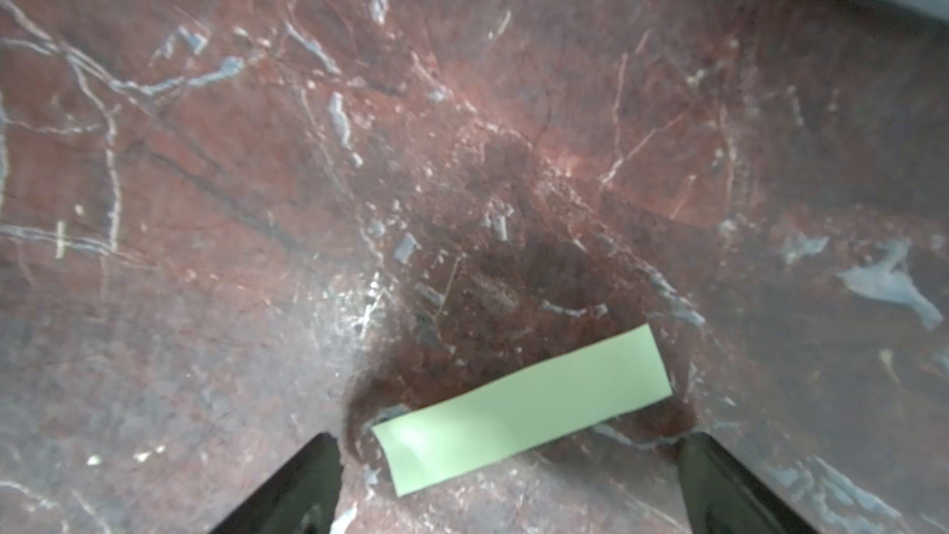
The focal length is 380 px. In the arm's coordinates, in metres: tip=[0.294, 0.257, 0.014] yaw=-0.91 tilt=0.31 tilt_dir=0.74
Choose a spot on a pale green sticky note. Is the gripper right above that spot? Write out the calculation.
Pale green sticky note: pixel (601, 381)
Going straight down, the gripper lands at: (511, 443)
Offset right in the image: about 0.023 m
Offset up in the image: about 0.018 m
Image right, in the arm's axes = (cos(yaw), sin(yaw)) = (cos(-0.91), sin(-0.91)) = (0.614, -0.790)
Image up, in the arm's axes = (-sin(yaw), cos(yaw)) = (0.790, 0.614)
Move = offset right * image right + offset up * image up = 0.023 * (0.614, -0.790) + 0.018 * (0.790, 0.614) = (0.028, -0.007) m
Target = tip + move = (0.294, 0.257) + (0.028, -0.007) = (0.322, 0.250) m
Length of the move = sqrt(0.028^2 + (-0.007)^2) = 0.029 m
Lined up (within 0.02 m)? 0.029 >= 0.02, so no
